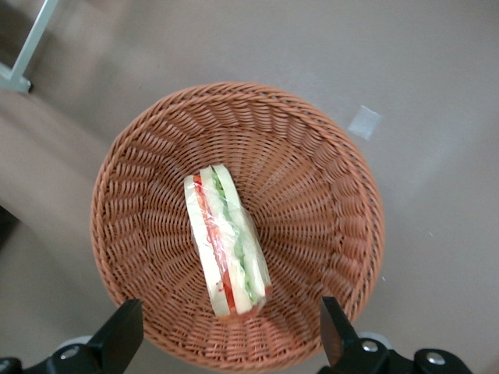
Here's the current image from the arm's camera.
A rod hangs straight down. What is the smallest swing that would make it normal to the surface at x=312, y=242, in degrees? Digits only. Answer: 1
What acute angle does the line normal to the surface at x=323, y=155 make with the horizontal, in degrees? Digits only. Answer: 26
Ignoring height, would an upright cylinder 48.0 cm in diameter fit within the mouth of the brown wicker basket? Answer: Nope
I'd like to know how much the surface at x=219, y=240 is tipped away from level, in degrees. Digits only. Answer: 40
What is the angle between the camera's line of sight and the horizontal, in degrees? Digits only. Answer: 81
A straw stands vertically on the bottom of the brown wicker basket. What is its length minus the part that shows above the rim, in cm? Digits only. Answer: 4.7
